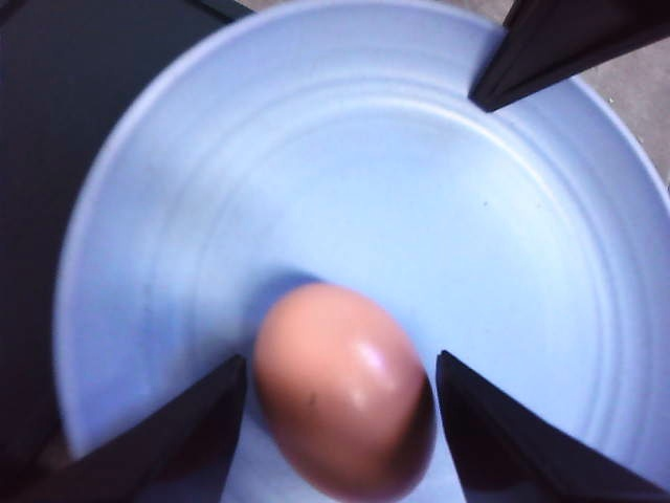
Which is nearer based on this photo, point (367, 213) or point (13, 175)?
point (367, 213)

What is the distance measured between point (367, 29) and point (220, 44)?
0.051 m

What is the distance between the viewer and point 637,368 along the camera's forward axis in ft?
0.583

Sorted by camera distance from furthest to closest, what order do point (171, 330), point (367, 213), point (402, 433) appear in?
point (367, 213)
point (171, 330)
point (402, 433)

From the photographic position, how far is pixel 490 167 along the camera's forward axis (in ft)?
0.615

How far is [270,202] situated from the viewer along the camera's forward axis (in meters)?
0.168

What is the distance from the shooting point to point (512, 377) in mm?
173

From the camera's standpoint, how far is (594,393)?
178 millimetres

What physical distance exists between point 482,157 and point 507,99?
0.99 inches

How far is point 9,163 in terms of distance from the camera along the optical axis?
205 mm

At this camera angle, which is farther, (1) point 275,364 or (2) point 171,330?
(2) point 171,330

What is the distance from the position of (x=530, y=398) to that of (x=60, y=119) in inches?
9.04

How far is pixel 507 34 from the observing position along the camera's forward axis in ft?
0.534

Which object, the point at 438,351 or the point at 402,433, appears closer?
the point at 402,433

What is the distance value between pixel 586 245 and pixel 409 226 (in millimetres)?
72

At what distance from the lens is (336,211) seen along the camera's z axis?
17.0 cm

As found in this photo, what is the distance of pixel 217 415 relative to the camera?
9.9 centimetres

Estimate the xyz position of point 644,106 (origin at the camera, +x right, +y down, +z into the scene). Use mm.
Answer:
(186, -91, 301)

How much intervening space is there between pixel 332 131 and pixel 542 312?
0.344 ft

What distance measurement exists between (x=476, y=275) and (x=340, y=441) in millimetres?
90

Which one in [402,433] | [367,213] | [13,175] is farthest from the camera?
[13,175]

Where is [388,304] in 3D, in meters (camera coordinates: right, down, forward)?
(0.014, 0.019, 0.165)

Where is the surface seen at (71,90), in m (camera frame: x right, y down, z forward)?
(-0.128, -0.074, 0.221)
